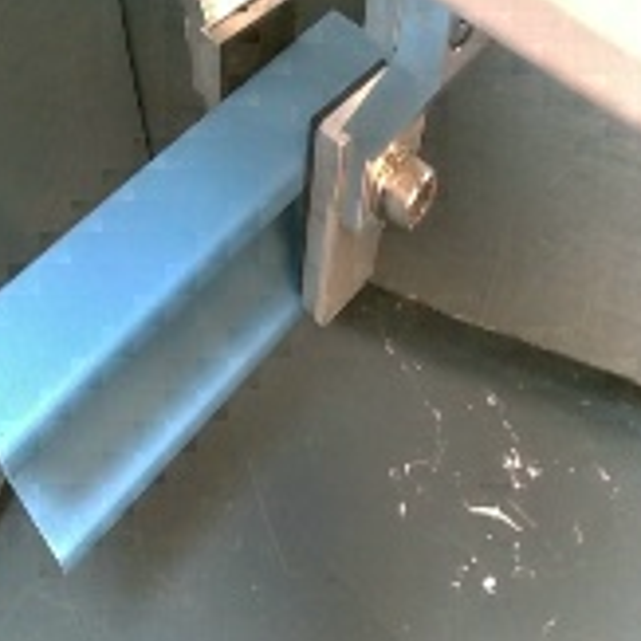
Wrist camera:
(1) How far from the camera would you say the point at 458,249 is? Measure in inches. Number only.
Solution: 7.8
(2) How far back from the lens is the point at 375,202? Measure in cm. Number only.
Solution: 13.1
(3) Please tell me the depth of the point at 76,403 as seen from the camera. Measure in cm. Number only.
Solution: 10.7
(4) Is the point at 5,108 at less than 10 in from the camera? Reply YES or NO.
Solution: YES
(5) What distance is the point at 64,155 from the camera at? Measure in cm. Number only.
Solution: 19.5
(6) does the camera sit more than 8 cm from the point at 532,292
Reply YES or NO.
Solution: YES
